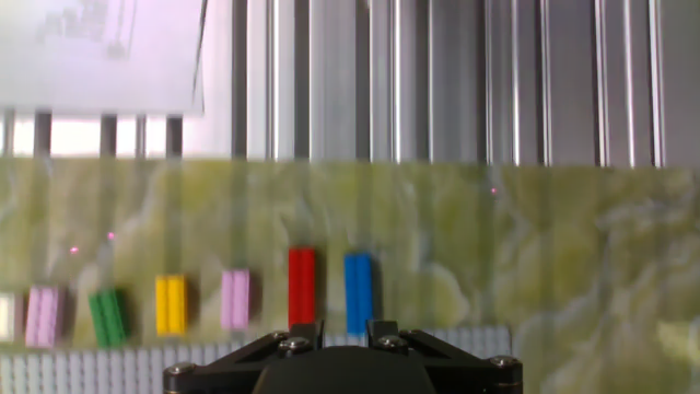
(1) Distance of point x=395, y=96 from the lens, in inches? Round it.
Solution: 12
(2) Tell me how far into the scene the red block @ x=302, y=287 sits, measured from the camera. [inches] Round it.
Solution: 12
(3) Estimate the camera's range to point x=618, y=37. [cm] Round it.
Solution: 33
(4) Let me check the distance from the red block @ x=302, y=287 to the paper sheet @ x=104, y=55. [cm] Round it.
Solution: 18
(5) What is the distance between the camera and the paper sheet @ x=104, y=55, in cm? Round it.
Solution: 30
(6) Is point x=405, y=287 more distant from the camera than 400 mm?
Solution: No.
